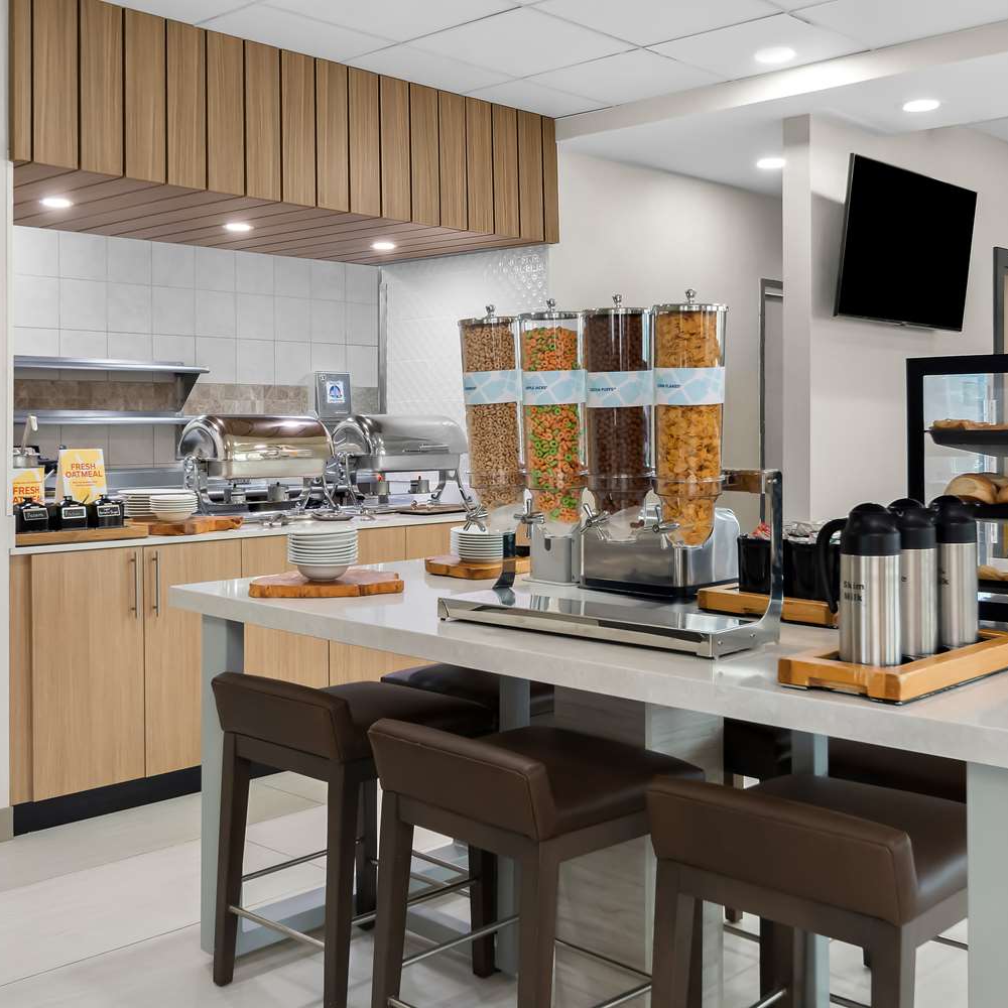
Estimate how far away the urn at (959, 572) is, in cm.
205.6
